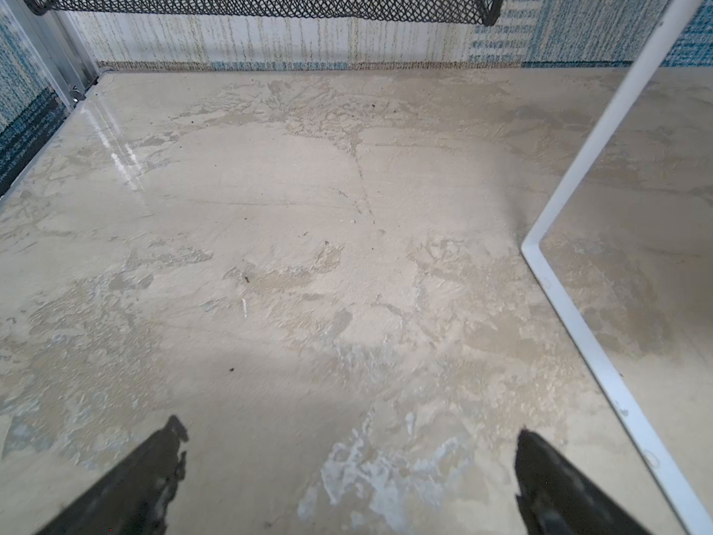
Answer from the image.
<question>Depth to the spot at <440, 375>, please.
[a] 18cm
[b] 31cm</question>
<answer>a</answer>
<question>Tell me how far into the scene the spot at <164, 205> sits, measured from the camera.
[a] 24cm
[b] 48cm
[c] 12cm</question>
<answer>a</answer>
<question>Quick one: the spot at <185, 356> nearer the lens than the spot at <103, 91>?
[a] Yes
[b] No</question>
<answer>a</answer>
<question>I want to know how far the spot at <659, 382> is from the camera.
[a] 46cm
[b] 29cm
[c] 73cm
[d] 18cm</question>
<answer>d</answer>
